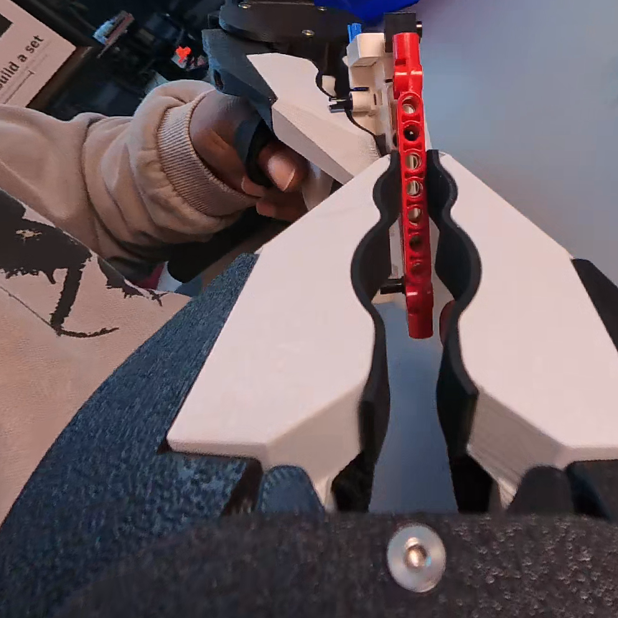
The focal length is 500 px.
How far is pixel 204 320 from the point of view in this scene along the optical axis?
0.291 feet

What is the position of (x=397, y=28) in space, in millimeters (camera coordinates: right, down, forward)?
(25, -81, 131)

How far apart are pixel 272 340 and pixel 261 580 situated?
34 mm

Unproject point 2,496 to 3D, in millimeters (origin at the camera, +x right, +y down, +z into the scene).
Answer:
(-109, 65, 236)

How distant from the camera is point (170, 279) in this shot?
45.5 centimetres

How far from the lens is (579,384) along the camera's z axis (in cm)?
6.8

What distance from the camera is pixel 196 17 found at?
287.3 cm

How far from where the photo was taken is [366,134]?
16.9cm

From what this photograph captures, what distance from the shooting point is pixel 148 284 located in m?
0.468

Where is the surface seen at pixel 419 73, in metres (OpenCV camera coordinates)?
(0.030, -0.065, 0.127)

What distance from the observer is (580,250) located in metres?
0.163

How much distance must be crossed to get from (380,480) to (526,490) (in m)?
0.137

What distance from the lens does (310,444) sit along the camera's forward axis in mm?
72

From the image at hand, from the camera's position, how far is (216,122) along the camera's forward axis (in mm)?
255
